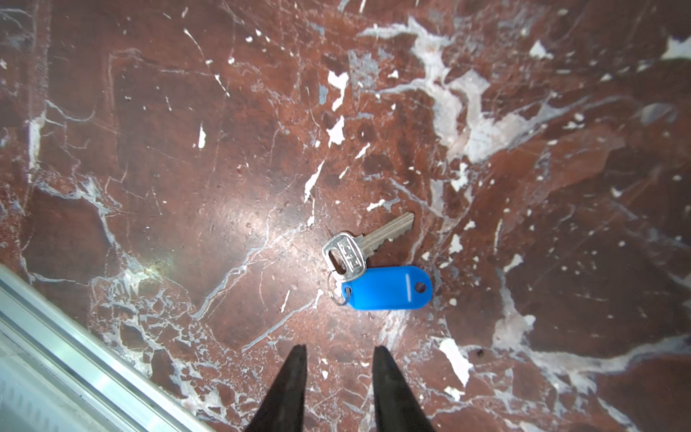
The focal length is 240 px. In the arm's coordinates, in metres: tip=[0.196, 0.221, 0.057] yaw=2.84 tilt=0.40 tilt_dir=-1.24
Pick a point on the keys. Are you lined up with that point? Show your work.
Keys: at (368, 239)
Where the gripper would land: (352, 301)
Gap right in the image ≈ 0.008 m
Gap up in the image ≈ 0.033 m
Image right, in the arm's axes = (cos(yaw), sin(yaw)) = (cos(2.84), sin(2.84)) = (-0.955, 0.297)
Image up, in the arm's axes = (-sin(yaw), cos(yaw)) = (-0.297, -0.955)
Move = gap right · image right + gap up · image up = 0.008 · (-0.955, 0.297) + 0.033 · (-0.297, -0.955) = (-0.017, -0.029) m
New position = tip + move = (0.196, 0.221) + (-0.017, -0.029) = (0.179, 0.192) m
Length of the move = √((-0.017)² + (-0.029)²) = 0.034 m
Lined up (within 0.02 m)? 0.034 ≥ 0.02, so no
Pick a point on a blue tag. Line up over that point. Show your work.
Blue tag: at (389, 288)
Where the gripper would land: (352, 301)
Gap right in the image ≈ 0.019 m
Gap up in the image ≈ 0.009 m
Image right, in the arm's axes = (cos(yaw), sin(yaw)) = (cos(2.84), sin(2.84)) = (-0.955, 0.297)
Image up, in the arm's axes = (-sin(yaw), cos(yaw)) = (-0.297, -0.955)
Move = gap right · image right + gap up · image up = 0.019 · (-0.955, 0.297) + 0.009 · (-0.297, -0.955) = (-0.021, -0.003) m
New position = tip + move = (0.196, 0.221) + (-0.021, -0.003) = (0.175, 0.218) m
Length of the move = √((-0.021)² + (-0.003)²) = 0.021 m
Lined up to begin with (within 0.02 m)? 0.021 ≥ 0.02, so no
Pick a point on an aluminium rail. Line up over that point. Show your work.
Aluminium rail: at (75, 355)
Where the gripper would land: (352, 301)
Gap right in the image ≈ -0.237 m
Gap up in the image ≈ -0.075 m
Image right, in the arm's axes = (cos(yaw), sin(yaw)) = (cos(2.84), sin(2.84)) = (-0.955, 0.297)
Image up, in the arm's axes = (-sin(yaw), cos(yaw)) = (-0.297, -0.955)
Move = gap right · image right + gap up · image up = -0.237 · (-0.955, 0.297) + (-0.075) · (-0.297, -0.955) = (0.249, 0.001) m
New position = tip + move = (0.196, 0.221) + (0.249, 0.001) = (0.445, 0.222) m
Length of the move = √(0.249² + 0.001²) = 0.249 m
Lined up to begin with (within 0.02 m)? 0.249 ≥ 0.02, so no
